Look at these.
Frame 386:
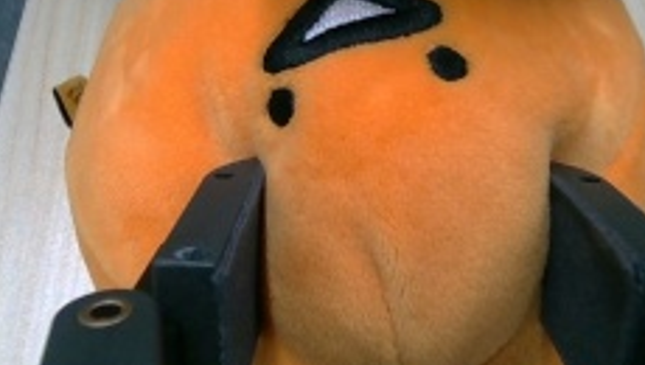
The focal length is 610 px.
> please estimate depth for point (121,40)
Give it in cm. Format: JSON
{"answer_cm": 10.0}
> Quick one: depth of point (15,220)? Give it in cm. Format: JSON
{"answer_cm": 17.4}
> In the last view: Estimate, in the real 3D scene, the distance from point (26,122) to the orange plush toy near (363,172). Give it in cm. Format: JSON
{"answer_cm": 15.1}
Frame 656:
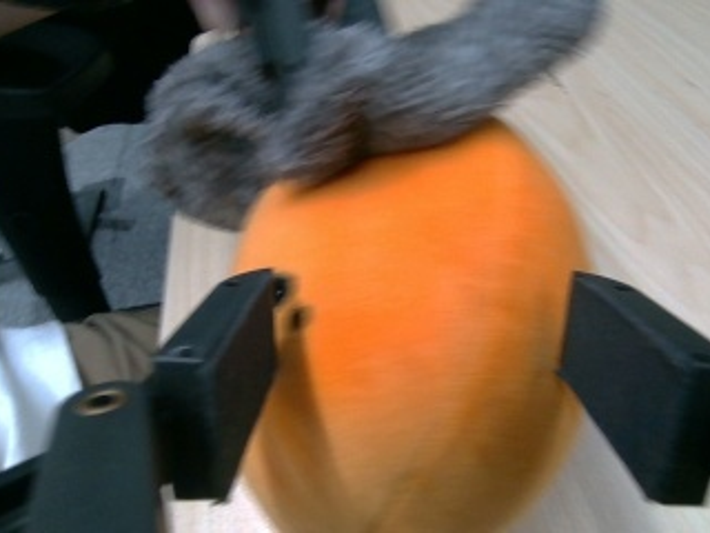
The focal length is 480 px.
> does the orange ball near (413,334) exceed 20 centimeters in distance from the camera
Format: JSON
{"answer": false}
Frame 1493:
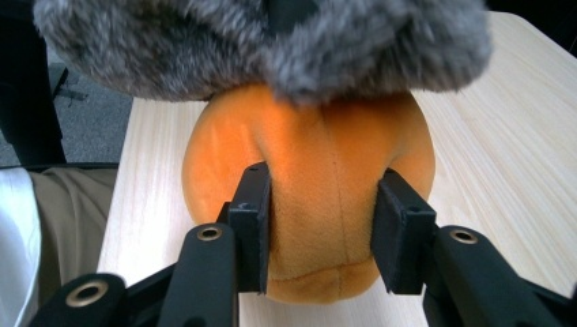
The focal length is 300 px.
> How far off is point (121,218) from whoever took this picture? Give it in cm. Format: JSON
{"answer_cm": 18.8}
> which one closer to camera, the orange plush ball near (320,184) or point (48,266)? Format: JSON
{"answer": "orange plush ball near (320,184)"}
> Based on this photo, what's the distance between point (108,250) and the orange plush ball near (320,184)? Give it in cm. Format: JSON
{"answer_cm": 15.3}
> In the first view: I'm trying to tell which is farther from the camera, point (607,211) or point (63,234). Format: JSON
{"answer": "point (63,234)"}
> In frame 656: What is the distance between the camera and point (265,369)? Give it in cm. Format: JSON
{"answer_cm": 8.8}
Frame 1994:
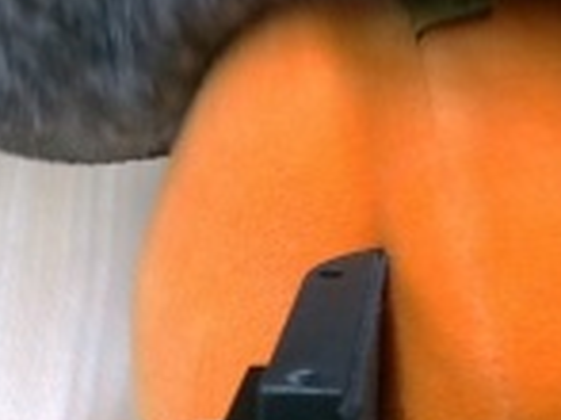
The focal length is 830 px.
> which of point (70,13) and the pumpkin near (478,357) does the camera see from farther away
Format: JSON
{"answer": "point (70,13)"}
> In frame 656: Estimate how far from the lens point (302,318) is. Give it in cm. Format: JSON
{"answer_cm": 10.4}
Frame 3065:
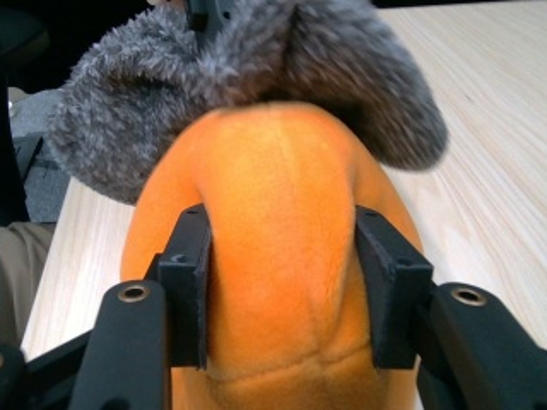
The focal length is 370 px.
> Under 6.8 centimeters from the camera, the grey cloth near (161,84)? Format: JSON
{"answer": false}
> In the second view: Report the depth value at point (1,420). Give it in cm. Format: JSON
{"answer_cm": 26.2}
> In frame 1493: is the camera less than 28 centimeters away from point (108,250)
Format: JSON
{"answer": true}
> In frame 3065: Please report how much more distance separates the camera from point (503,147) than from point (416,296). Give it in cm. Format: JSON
{"answer_cm": 23.1}
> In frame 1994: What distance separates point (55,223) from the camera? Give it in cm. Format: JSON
{"answer_cm": 24.4}
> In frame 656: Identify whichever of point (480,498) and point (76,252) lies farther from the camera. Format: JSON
{"answer": "point (76,252)"}
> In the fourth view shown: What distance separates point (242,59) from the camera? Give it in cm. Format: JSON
{"answer_cm": 11.1}
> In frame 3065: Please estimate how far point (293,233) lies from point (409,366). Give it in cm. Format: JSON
{"answer_cm": 3.6}
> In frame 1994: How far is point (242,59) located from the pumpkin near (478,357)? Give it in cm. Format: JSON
{"answer_cm": 5.0}
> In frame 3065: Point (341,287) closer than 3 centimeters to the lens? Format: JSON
{"answer": false}
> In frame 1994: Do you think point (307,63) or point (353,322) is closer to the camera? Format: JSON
{"answer": "point (353,322)"}
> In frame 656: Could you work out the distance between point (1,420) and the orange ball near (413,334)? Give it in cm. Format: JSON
{"answer_cm": 26.2}
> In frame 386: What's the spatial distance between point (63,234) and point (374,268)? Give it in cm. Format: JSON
{"answer_cm": 12.3}
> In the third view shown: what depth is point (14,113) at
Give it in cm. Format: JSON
{"answer_cm": 36.1}
